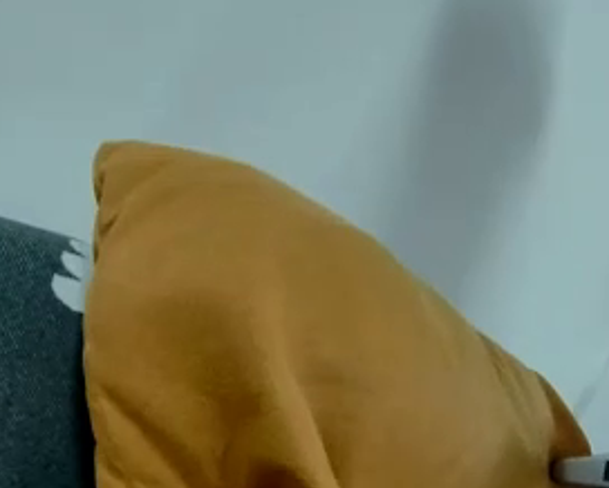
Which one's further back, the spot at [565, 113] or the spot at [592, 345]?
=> The spot at [592, 345].
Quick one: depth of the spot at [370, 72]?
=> 297 mm.
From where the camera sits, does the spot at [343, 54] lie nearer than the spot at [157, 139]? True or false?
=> False.
